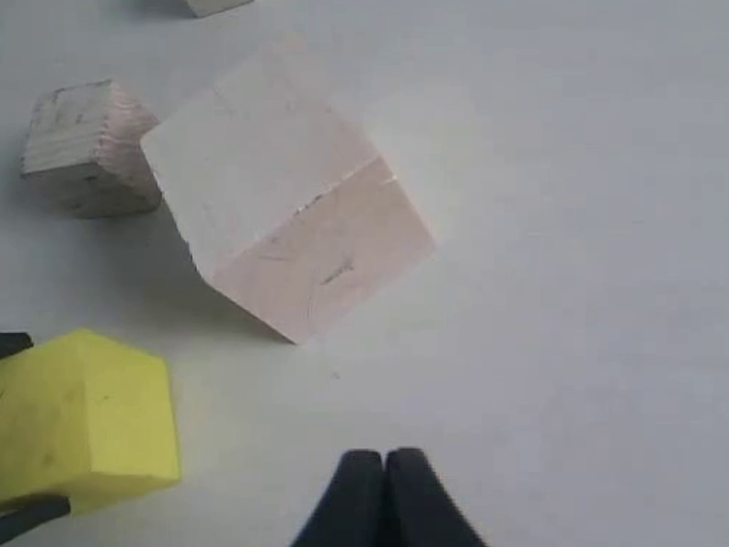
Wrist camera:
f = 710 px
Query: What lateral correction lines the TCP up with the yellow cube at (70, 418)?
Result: Looks like 11.4 cm left.
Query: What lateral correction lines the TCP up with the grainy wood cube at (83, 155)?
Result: Looks like 13.2 cm left.
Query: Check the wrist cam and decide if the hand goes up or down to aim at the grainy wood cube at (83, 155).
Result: Up, in the image.
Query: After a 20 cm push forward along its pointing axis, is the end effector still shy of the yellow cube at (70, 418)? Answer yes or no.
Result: no
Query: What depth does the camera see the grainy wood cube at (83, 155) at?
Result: It's 32.7 cm away.
